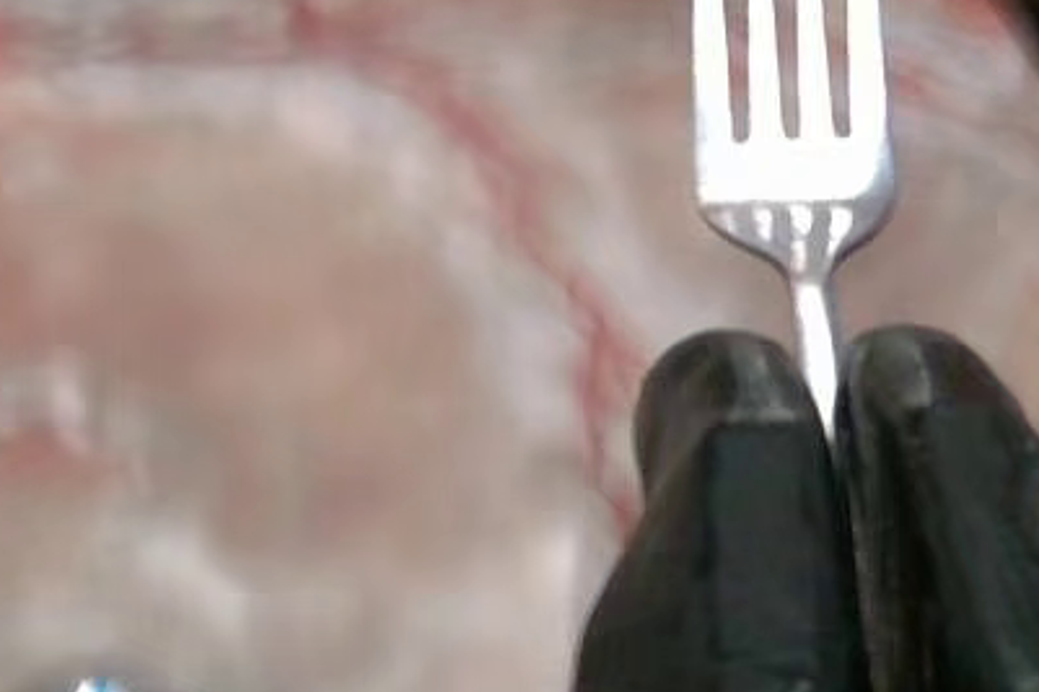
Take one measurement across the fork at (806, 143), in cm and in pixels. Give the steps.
Actual size ≈ 2.3 cm
Opposite edges: (695, 151), (886, 139)
Size in pixels = √((886 - 695)² + (151 - 139)²) = 191 px
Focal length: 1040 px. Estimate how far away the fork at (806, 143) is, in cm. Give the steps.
Depth = focal length × actual size / size in pixels = 1040 × 2.3 / 191 = 12.5 cm
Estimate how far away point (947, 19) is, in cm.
49.5
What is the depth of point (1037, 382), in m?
0.296
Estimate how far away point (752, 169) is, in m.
0.120
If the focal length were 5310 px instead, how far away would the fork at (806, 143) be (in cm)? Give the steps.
Depth = focal length × actual size / size in pixels = 5310 × 2.3 / 191 = 63.9 cm
